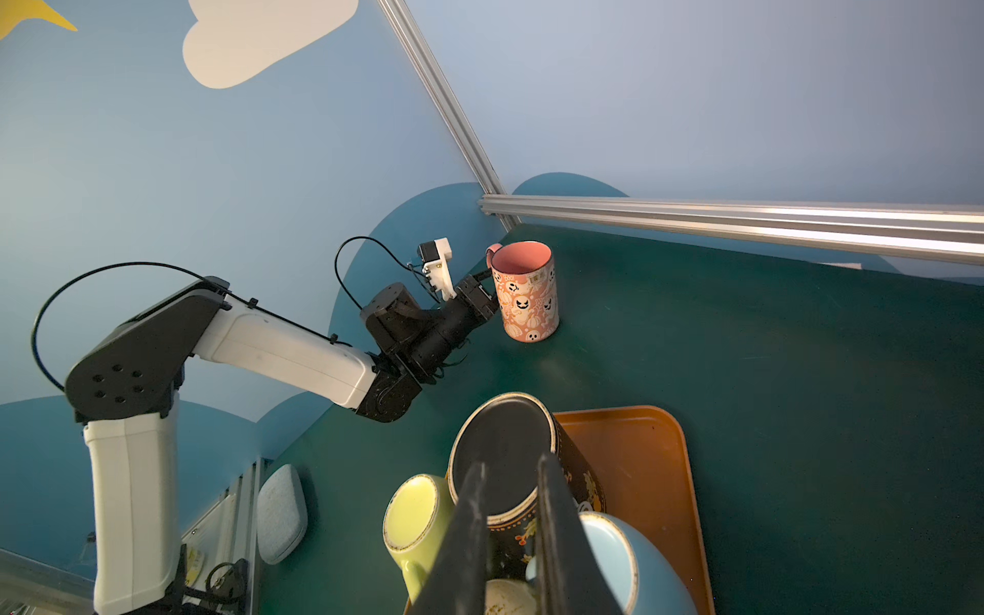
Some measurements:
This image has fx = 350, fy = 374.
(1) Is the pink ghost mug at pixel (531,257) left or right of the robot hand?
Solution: Right, that's it.
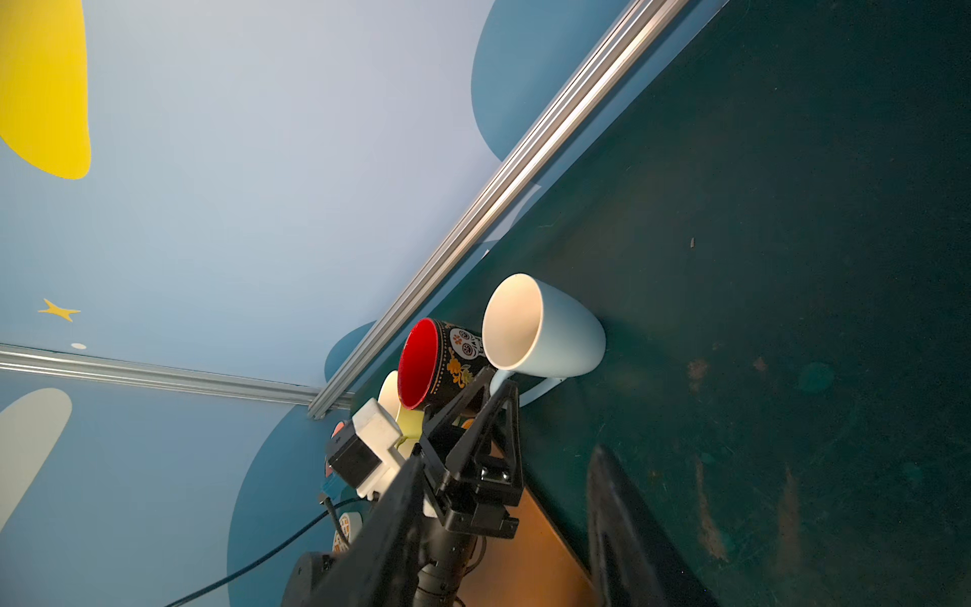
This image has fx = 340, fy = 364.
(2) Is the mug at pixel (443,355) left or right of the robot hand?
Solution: Left, that's it.
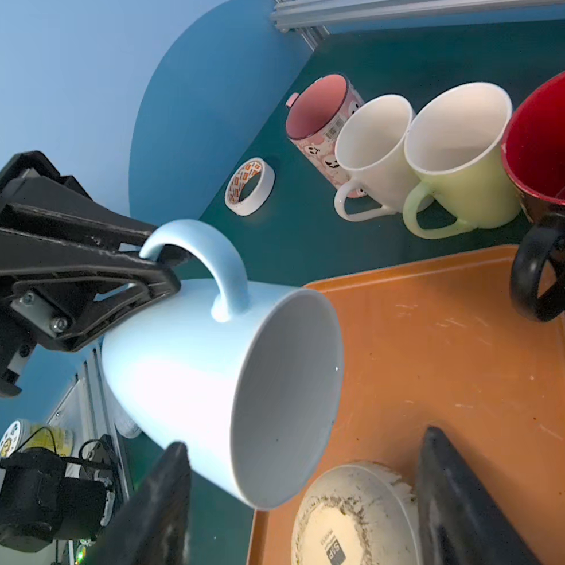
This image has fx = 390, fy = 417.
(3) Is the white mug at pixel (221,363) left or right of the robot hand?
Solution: Left, that's it.
